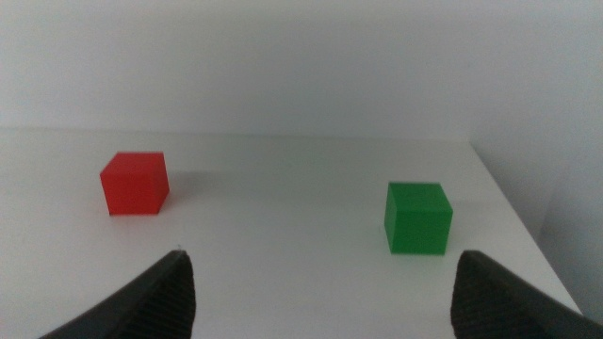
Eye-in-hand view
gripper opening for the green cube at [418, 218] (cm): 6.1
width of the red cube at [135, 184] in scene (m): 0.071
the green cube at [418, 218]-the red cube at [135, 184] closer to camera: green cube
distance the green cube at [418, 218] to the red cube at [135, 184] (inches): 11.0
